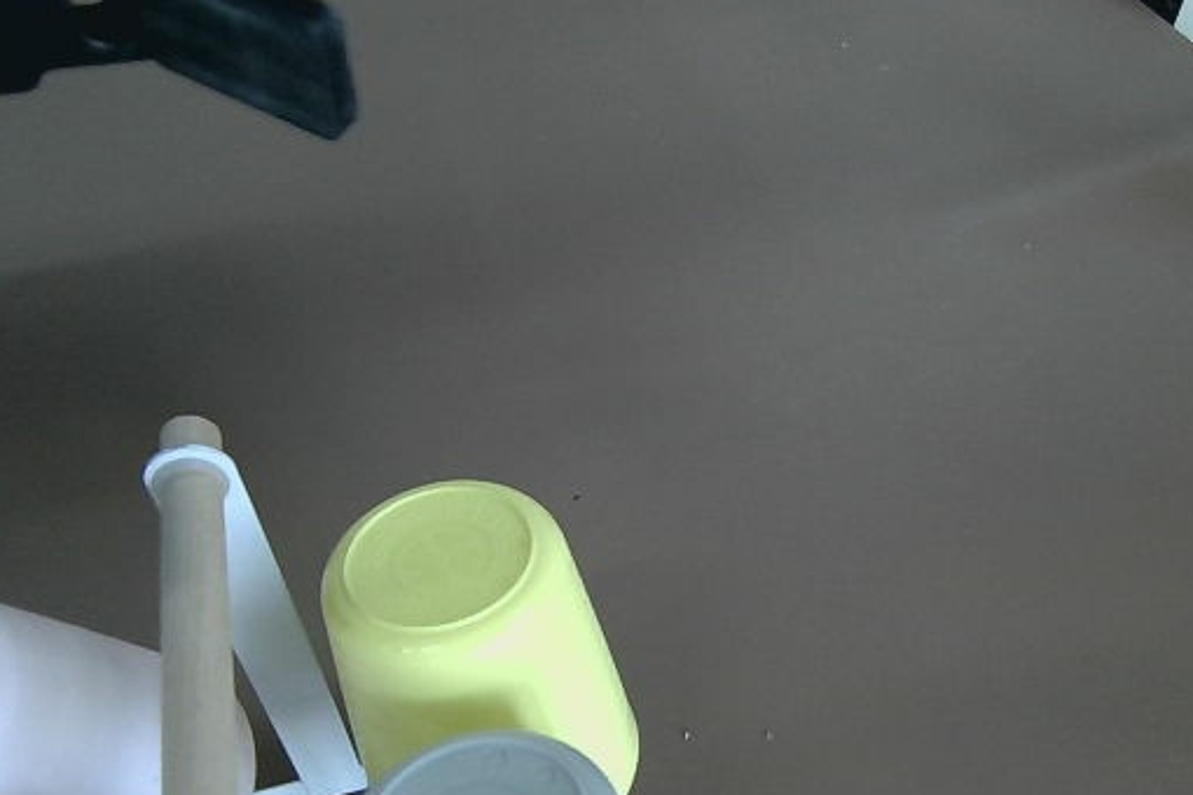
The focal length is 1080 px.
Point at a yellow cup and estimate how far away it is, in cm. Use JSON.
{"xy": [459, 620], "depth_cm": 23.5}
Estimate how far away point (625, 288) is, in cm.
55.4
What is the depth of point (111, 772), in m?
0.245
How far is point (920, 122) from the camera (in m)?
0.643
